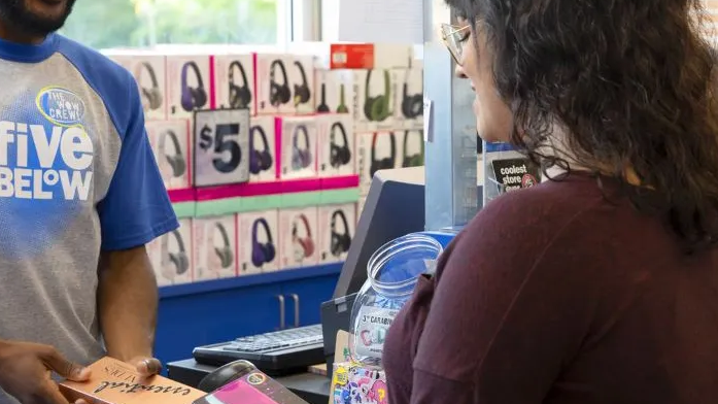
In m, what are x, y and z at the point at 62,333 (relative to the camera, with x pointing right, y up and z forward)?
(-0.53, -0.23, 2.31)

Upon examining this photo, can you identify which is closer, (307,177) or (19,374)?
(19,374)

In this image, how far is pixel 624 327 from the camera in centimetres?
130

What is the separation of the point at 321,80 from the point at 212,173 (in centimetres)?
68

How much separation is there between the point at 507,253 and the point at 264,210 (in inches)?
160

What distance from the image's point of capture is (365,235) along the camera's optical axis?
8.80 feet

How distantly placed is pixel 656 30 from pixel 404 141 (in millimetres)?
4450

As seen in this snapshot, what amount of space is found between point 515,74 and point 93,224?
121 centimetres

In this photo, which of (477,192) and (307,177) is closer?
(477,192)

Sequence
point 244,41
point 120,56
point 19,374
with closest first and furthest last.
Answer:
point 19,374 → point 120,56 → point 244,41

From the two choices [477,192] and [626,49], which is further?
[477,192]

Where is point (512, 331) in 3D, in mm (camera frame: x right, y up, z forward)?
(148, -125, 1262)

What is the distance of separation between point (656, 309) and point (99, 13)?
4.68 meters

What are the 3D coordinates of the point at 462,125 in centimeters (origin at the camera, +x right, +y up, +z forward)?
(19, 14, 238)

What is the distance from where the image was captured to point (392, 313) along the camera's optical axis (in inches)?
80.0

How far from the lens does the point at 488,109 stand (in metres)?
1.43

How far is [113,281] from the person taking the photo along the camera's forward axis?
97.0 inches

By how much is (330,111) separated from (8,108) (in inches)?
129

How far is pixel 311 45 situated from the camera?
6.09m

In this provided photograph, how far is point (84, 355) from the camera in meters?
2.37

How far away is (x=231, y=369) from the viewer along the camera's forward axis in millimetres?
2180

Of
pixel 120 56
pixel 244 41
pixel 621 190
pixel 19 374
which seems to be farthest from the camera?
pixel 244 41

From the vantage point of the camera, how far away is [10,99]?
88.9 inches
